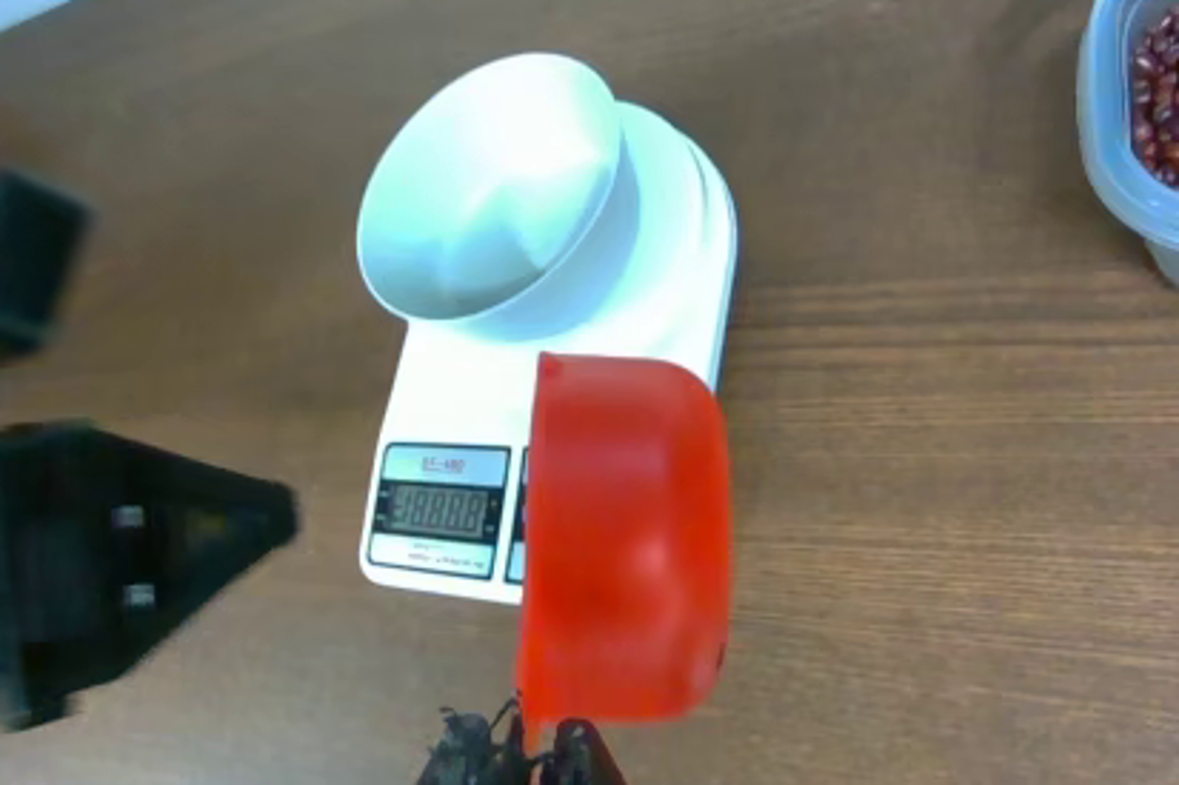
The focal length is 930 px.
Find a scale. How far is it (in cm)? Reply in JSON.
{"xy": [649, 312], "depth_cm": 36.0}
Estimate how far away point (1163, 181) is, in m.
0.27
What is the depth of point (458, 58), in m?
0.53
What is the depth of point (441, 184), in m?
0.41
